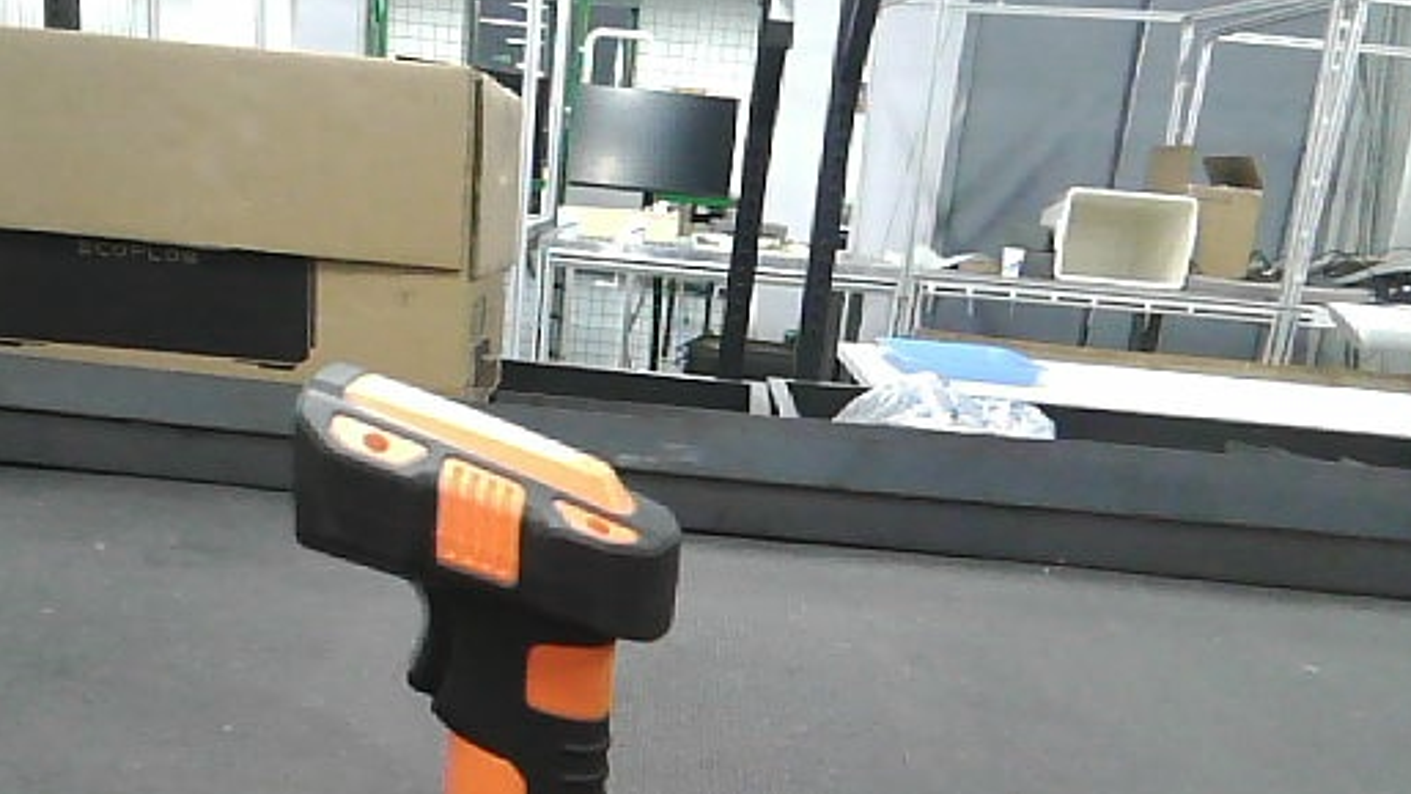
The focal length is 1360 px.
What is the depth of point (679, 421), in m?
0.926
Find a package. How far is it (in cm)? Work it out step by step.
Location: (240, 212)
Edge pixels: (128, 362), (157, 41)
Apparent size = √((157 − 128)² + (362 − 41)²) = 322 px
Actual size ≈ 21.4 cm
Distance = focal length × actual size ÷ apparent size = 1360 × 21.4 ÷ 322 = 90.4 cm
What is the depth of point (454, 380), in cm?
96.5
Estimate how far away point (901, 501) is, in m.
0.926
